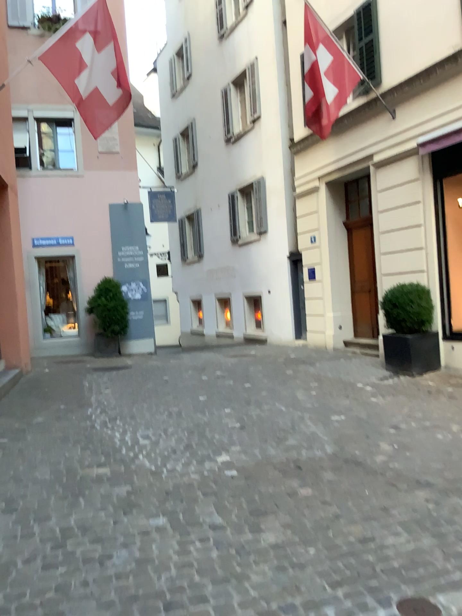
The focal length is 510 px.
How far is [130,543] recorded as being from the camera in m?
2.71

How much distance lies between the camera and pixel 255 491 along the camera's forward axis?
349 centimetres

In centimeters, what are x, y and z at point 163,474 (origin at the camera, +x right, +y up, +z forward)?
(-49, -128, 380)

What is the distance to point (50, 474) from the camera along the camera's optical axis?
149 inches

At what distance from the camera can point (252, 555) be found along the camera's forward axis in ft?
8.54

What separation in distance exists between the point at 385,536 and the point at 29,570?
1859mm

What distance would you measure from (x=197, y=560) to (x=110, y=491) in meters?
1.12

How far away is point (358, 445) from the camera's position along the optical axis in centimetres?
451

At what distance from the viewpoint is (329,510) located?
10.4 feet

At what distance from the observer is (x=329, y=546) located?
272cm

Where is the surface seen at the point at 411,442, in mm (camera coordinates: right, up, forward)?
(1610, -1255, 4551)

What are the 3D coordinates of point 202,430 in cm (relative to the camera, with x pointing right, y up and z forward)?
(-27, -126, 499)

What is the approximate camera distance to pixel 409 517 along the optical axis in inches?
121

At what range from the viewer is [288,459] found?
4.14 metres
